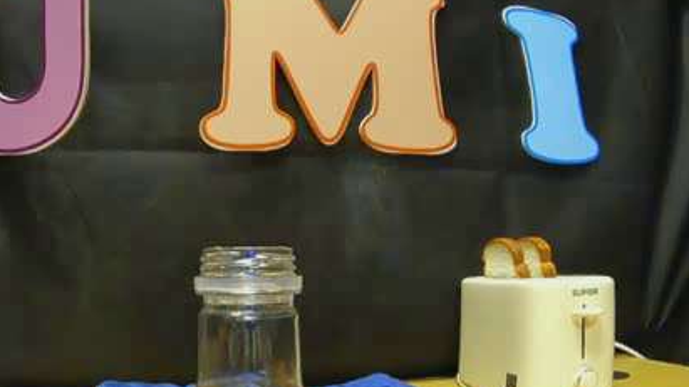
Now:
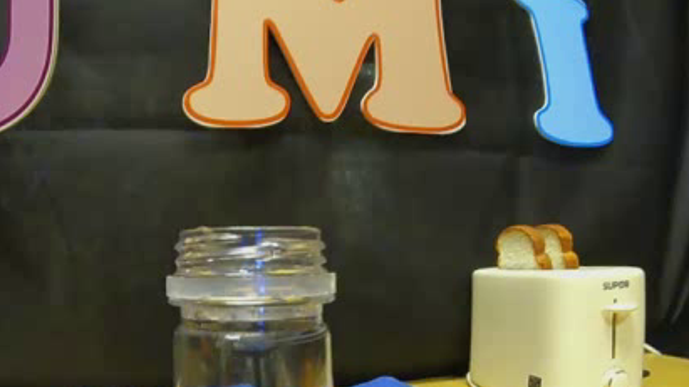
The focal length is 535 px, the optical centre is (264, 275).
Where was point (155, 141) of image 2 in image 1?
[174, 161]
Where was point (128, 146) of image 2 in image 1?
[151, 166]
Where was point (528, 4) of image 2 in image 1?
[519, 28]
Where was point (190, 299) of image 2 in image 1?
[209, 290]
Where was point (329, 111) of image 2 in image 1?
[330, 135]
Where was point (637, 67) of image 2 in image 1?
[626, 85]
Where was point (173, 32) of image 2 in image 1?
[191, 62]
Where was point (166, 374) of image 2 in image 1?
[189, 365]
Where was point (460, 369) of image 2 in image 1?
[451, 369]
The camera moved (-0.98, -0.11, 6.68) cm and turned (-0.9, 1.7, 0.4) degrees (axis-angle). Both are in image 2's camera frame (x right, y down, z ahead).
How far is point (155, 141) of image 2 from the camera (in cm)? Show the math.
Match in image 1: (174, 161)
Lens distortion: too large to triangulate
Depth ≈ 52.0 cm
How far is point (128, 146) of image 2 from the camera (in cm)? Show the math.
Match in image 1: (151, 166)
Lens distortion: too large to triangulate
Depth ≈ 51.8 cm
